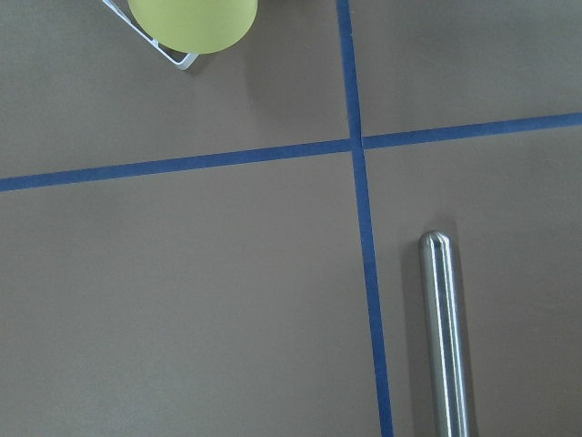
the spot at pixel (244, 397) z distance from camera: 346 millimetres
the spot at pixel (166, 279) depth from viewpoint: 341 millimetres
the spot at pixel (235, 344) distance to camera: 344 millimetres
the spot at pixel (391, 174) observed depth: 336 millimetres
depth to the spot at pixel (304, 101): 332 millimetres
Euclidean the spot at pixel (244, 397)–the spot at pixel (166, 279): 116 millimetres
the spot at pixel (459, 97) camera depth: 332 millimetres
